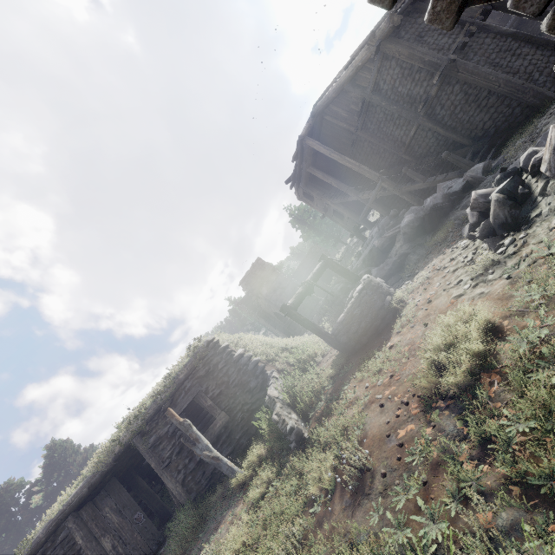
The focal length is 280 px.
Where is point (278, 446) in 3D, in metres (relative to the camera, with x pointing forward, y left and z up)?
(5.44, -0.03, -3.30)

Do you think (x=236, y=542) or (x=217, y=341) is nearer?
(x=236, y=542)

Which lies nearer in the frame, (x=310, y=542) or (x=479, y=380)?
(x=479, y=380)

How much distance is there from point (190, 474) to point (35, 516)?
42.0 metres

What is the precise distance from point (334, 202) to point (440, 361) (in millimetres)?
18529

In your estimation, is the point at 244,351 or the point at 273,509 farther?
the point at 244,351

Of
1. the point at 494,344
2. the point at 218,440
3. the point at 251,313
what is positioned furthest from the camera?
the point at 251,313

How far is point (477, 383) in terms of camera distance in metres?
2.68

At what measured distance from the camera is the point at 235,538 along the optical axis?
13.5 feet

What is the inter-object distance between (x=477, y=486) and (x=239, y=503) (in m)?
4.70

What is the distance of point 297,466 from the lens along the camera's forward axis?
13.7 feet

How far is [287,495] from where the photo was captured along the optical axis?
3732mm

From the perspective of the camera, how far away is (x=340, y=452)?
3592mm

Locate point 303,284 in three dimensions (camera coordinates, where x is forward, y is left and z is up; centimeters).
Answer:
(688, -66, -18)

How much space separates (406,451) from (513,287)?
7.75 feet

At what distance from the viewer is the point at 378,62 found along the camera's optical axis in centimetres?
1269

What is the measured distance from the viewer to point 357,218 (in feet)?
65.7

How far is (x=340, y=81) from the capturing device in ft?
47.9

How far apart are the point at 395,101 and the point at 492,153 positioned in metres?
5.20

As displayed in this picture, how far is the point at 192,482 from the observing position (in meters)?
7.47

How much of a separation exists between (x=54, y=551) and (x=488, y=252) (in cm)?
1243

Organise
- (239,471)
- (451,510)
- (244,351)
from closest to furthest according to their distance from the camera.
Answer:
(451,510)
(239,471)
(244,351)

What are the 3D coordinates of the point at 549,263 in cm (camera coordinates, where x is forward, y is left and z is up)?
(321, -314, 17)
